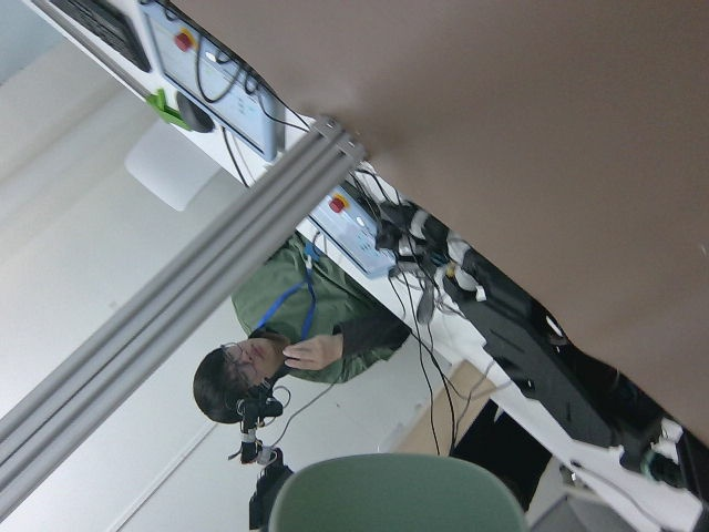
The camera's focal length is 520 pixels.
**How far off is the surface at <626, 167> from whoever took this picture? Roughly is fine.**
Roughly 35 cm.

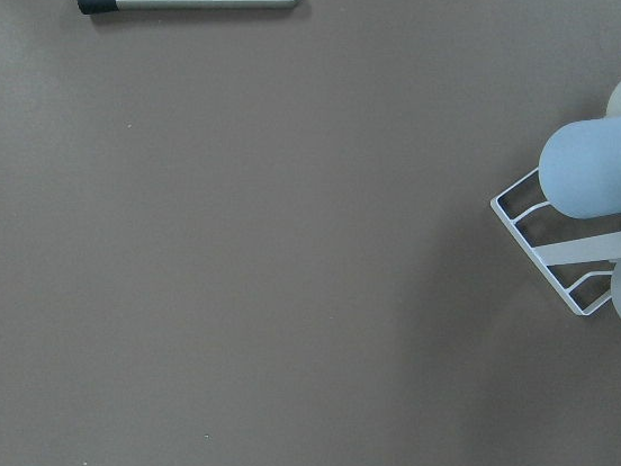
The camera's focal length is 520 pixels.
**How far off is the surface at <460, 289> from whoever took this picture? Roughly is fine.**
Roughly 48 cm.

